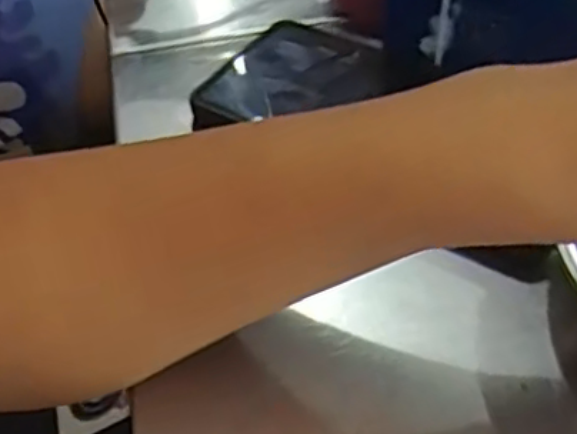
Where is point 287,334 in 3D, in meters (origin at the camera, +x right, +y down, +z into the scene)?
(-0.001, 0.047, 0.328)

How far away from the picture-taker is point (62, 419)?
37.6 cm

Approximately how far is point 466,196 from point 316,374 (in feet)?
0.539

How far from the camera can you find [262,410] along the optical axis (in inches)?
13.47

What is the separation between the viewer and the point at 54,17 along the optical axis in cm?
72.4

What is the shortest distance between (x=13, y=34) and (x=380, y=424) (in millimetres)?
516

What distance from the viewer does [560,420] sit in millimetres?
331

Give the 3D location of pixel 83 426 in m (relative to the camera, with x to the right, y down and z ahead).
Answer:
(-0.096, 0.098, 0.377)

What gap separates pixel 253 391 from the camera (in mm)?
337

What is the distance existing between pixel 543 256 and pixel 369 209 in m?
0.122

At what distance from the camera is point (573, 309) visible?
0.331 m

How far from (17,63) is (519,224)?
2.025ft

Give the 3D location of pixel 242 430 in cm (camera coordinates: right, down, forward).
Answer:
(-2.0, 8.9, 34.4)

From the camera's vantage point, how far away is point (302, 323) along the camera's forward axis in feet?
1.080

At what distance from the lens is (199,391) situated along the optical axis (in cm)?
33.0

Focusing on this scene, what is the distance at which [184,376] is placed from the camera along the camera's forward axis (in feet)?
1.063
